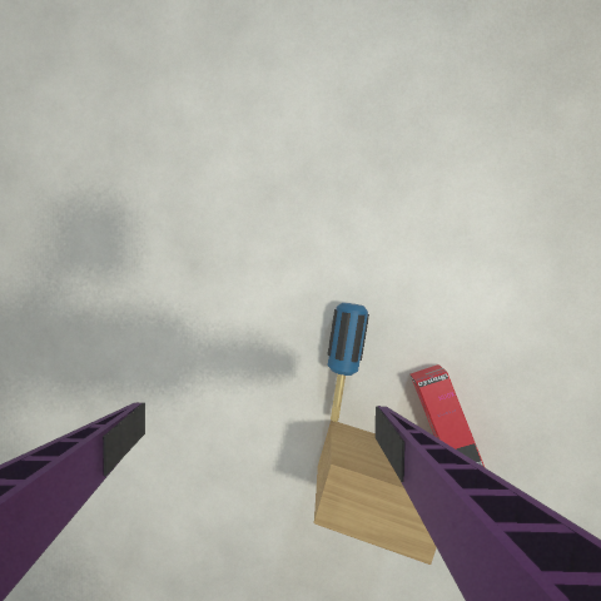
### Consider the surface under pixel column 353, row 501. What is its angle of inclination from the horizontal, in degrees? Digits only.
0

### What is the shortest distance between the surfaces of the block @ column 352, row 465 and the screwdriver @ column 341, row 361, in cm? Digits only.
0.4

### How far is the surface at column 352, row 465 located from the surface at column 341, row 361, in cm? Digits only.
6.0

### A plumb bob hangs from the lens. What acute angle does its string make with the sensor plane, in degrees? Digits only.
84

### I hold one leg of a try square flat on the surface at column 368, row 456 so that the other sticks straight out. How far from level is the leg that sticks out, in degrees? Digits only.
0

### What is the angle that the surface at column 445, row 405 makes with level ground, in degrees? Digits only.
0

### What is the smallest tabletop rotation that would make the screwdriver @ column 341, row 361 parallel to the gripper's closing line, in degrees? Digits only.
82

